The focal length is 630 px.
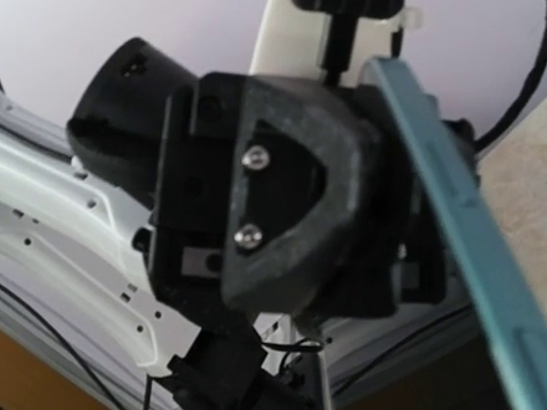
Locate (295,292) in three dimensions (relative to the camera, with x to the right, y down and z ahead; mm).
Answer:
(5, 21, 153)

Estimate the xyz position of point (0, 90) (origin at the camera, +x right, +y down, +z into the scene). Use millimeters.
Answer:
(-184, -77, 403)

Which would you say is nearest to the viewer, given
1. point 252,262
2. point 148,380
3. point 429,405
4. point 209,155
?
point 252,262

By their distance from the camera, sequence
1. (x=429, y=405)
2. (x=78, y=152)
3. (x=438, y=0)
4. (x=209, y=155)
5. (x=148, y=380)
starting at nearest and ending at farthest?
(x=209, y=155), (x=78, y=152), (x=429, y=405), (x=148, y=380), (x=438, y=0)

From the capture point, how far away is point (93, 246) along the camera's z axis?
355mm

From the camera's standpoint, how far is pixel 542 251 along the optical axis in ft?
1.565

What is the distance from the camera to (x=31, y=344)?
0.831m

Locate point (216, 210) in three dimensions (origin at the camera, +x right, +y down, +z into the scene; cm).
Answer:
(-1.7, 0.2, 19.4)

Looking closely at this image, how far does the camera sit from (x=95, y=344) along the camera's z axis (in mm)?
853

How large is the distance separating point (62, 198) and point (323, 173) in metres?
0.220

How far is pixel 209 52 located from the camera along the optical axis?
66.6 cm

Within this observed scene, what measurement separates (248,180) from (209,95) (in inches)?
1.21

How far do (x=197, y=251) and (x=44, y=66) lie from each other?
564mm

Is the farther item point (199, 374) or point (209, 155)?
point (199, 374)

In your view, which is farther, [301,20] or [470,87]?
[470,87]

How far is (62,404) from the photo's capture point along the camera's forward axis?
157.3 cm

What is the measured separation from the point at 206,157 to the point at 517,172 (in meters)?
0.466

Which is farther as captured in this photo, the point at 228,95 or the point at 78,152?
the point at 78,152

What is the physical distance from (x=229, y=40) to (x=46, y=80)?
0.214 metres

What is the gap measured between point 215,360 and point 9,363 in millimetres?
1228

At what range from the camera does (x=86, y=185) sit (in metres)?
0.342

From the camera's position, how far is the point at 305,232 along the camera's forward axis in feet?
0.449

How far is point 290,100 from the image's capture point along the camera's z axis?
0.152m
